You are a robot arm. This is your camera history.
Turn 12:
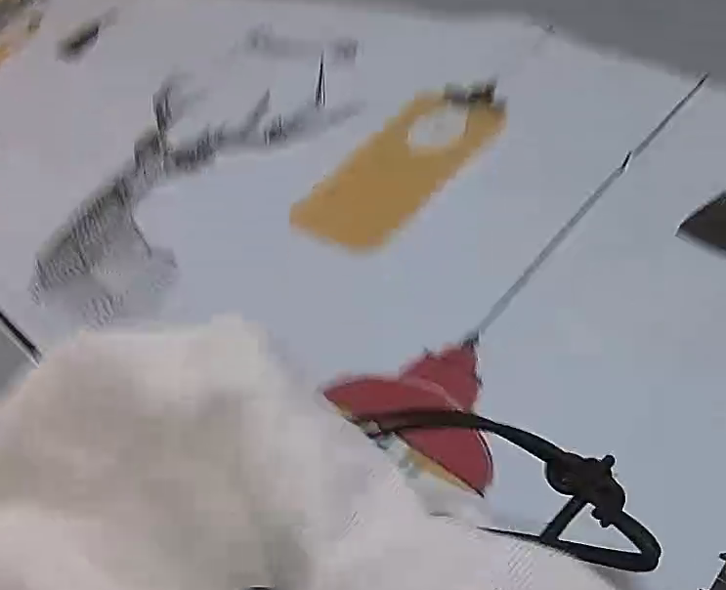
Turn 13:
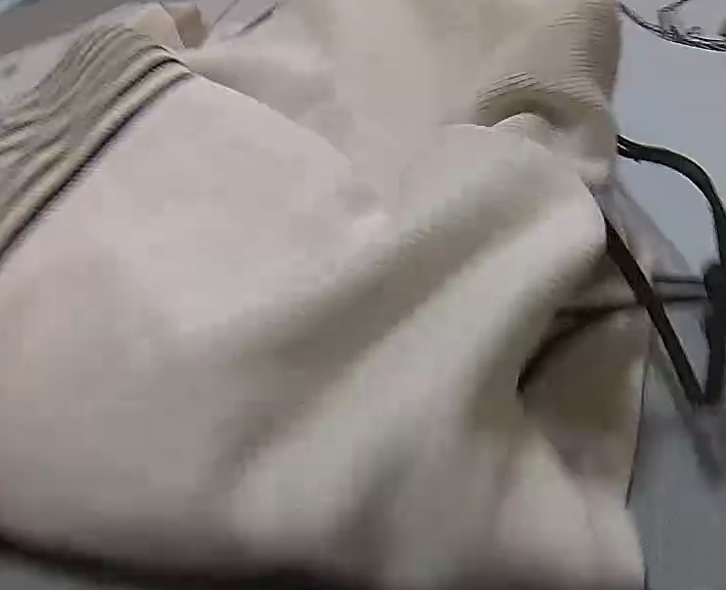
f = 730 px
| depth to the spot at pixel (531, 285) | 14.8 cm |
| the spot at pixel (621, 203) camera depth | 25.3 cm |
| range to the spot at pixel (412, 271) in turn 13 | 15.4 cm |
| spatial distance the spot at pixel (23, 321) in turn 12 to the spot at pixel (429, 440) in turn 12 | 26.5 cm |
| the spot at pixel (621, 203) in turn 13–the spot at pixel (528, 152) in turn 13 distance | 10.7 cm |
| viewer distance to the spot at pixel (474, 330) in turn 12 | 29.2 cm |
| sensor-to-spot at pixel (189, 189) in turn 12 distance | 42.6 cm |
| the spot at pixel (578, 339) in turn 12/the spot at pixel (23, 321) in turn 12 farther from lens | The spot at pixel (23, 321) in turn 12 |
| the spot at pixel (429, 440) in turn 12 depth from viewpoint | 25.7 cm |
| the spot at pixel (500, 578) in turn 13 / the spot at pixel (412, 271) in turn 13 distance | 7.0 cm |
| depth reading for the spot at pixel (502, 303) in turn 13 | 14.7 cm |
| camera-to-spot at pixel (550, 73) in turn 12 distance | 40.5 cm |
